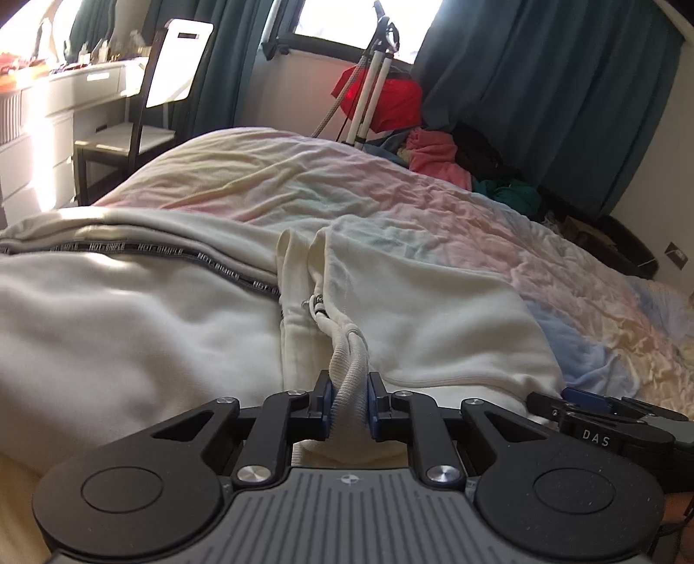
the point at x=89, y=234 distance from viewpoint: 8 inches
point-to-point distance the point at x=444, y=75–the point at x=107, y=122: 70 inches
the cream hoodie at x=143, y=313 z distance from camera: 7 inches
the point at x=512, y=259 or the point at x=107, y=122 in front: the point at x=512, y=259
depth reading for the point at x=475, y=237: 21 inches
